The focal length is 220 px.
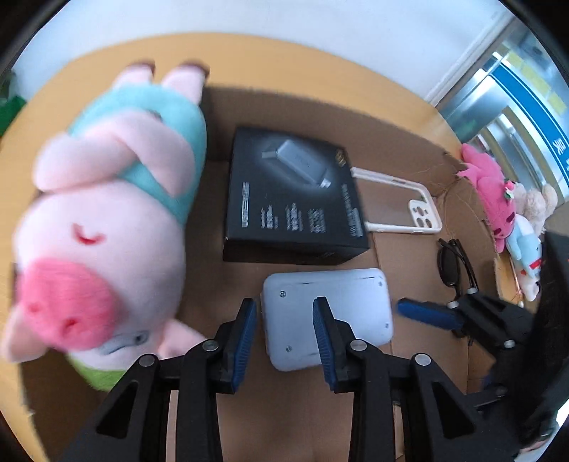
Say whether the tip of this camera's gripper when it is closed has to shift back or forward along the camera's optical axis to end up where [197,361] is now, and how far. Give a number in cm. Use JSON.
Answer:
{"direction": "back", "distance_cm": 6.4}

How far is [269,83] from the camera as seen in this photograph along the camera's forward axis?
0.928 ft

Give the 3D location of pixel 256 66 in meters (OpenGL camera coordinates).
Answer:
(-0.053, 0.333, -0.300)

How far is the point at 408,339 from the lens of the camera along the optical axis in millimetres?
185

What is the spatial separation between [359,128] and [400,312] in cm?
18.5

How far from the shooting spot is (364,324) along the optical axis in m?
0.153

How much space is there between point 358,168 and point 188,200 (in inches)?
7.63

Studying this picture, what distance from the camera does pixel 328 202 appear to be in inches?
5.97

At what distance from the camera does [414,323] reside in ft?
0.638

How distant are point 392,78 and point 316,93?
1.808ft

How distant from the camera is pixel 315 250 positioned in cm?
14.7

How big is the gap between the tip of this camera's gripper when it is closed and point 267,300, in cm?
1.3

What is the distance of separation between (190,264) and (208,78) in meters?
0.299

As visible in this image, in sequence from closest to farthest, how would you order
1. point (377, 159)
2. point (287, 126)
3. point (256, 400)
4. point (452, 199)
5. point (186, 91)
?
point (186, 91) → point (256, 400) → point (287, 126) → point (377, 159) → point (452, 199)

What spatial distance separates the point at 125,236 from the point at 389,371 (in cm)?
10.6

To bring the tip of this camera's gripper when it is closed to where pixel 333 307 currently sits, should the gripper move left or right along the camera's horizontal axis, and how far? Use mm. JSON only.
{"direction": "right", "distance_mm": 34}

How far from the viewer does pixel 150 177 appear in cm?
7.8

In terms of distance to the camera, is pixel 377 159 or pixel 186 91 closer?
pixel 186 91

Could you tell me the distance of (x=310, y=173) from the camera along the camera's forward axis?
0.511 feet

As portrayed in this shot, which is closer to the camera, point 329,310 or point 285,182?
point 329,310

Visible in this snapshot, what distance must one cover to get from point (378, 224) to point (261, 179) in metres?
0.145

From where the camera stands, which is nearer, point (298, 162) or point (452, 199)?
point (298, 162)

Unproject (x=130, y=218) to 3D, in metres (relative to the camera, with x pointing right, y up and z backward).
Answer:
(-0.056, 0.010, -0.064)

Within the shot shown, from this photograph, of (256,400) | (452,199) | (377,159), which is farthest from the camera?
(452,199)

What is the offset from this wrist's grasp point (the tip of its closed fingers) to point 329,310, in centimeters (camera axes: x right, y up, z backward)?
(2.2, 0.3, 2.6)

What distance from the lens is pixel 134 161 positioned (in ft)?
0.235

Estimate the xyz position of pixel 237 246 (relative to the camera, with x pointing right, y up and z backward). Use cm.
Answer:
(-2.9, 0.0, -13.2)
